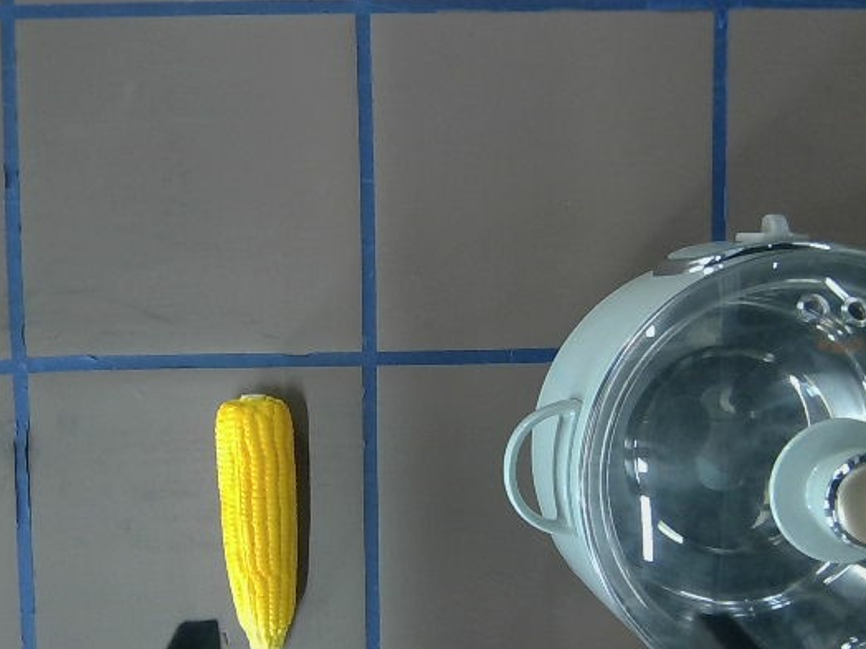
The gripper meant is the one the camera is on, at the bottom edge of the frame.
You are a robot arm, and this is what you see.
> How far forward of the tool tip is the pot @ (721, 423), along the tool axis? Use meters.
0.300 m
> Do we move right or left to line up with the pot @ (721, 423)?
Right
